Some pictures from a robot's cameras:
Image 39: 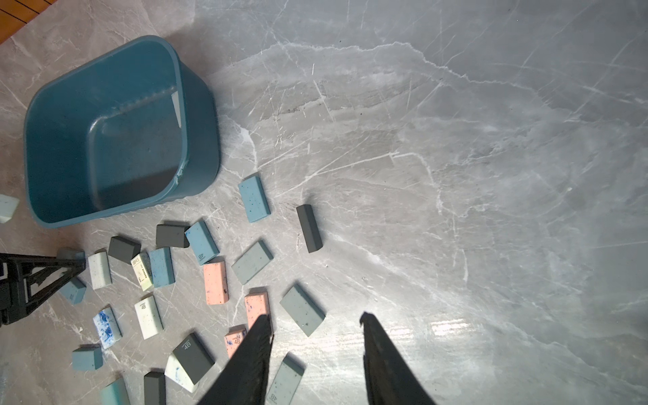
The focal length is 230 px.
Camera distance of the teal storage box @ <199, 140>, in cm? 23.8 cm
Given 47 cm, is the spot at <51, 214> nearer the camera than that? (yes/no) yes
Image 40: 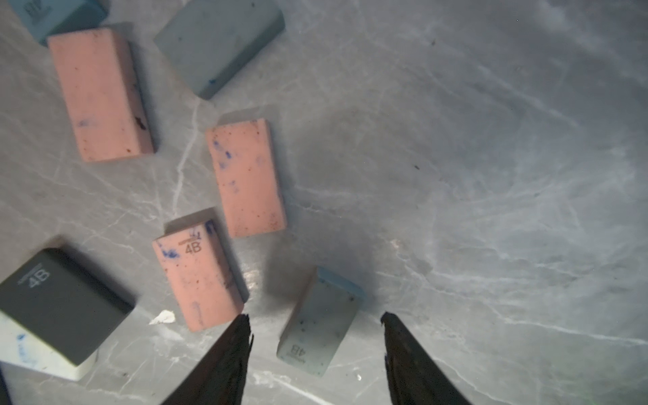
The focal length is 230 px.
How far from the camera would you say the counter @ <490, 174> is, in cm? 10.5 cm
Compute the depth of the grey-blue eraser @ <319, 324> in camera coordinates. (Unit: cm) 10.7 cm
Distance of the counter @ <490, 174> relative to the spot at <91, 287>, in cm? 18.9 cm
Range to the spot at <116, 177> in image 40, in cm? 10.3 cm
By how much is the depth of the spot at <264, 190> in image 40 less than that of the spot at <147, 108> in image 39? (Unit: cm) 21.7 cm
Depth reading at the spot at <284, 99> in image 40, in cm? 9.8 cm
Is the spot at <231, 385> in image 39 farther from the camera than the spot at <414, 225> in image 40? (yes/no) no
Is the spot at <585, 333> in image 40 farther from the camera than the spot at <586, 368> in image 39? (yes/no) no
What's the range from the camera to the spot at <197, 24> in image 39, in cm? 30.2 cm
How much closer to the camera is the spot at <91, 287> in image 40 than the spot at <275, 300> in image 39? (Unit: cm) 15.4 cm
